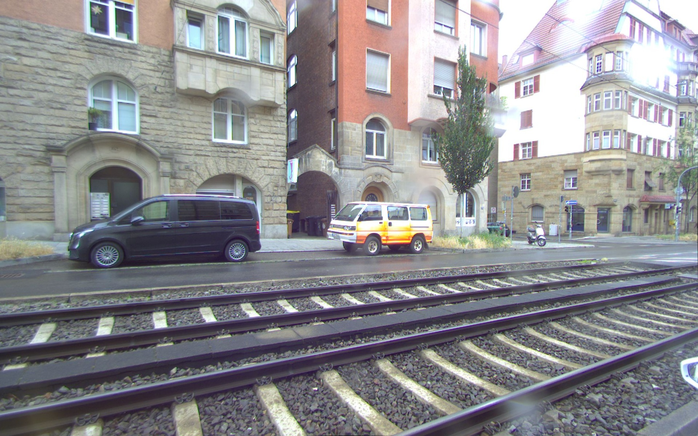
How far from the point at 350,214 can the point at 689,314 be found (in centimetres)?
913

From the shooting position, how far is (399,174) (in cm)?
1970

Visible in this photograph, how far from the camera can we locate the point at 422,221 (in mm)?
14589

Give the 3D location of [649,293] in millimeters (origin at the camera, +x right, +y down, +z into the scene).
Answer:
(6419, 1501, 7720)

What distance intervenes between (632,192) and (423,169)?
2637 cm

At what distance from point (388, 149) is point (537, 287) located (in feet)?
41.2

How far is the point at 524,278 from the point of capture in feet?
31.6

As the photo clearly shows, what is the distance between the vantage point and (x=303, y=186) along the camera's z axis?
72.0 feet

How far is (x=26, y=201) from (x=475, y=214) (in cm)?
2192

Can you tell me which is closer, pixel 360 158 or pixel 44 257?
pixel 44 257

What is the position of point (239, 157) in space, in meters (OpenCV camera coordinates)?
(-4.76, -2.59, 15.19)

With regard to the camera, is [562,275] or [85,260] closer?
[85,260]

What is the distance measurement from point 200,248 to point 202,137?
6.15 m

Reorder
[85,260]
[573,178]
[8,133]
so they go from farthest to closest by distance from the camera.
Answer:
[573,178] → [8,133] → [85,260]

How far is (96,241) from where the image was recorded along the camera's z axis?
29.4ft

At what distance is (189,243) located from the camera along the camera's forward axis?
9.98 metres

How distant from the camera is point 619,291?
7119 mm

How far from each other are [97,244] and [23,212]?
5.33m

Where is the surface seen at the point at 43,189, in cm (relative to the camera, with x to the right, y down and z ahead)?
(-1028, -101, 1196)

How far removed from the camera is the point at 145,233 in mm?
9413

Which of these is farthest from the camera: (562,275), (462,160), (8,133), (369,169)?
(369,169)

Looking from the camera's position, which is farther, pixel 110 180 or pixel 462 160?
pixel 462 160

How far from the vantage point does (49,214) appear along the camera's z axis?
12098 mm
